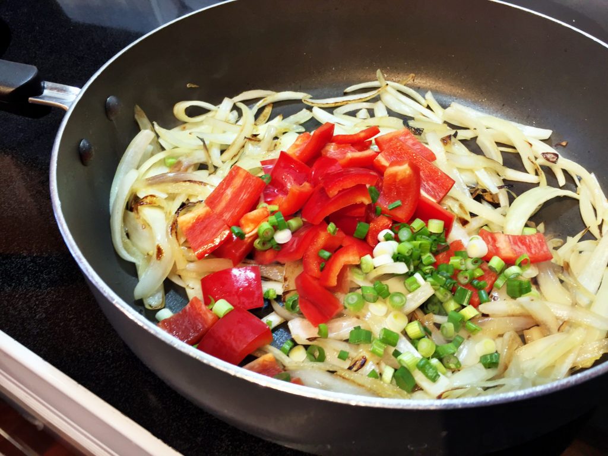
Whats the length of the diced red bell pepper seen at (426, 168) That's around 38 mm.
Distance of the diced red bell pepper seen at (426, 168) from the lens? About 344 mm from the camera.
